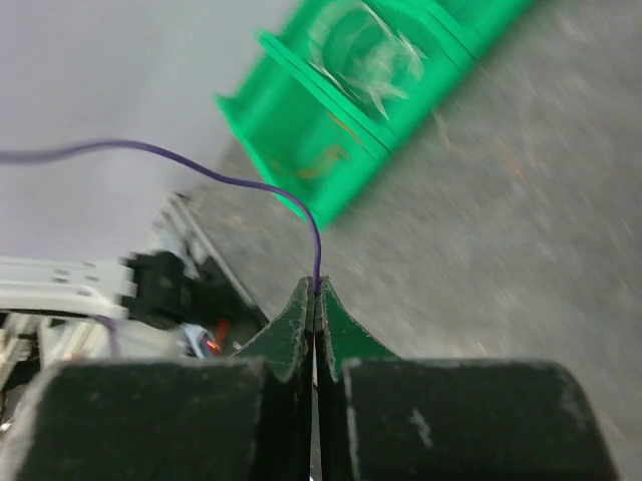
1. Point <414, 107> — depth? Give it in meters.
0.405 meters
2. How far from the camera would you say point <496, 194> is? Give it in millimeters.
362 millimeters
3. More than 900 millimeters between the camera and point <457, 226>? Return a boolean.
false
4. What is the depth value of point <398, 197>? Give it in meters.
0.432 meters
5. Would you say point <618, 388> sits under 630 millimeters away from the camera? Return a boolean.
true
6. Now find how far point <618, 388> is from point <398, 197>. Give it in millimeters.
252 millimeters
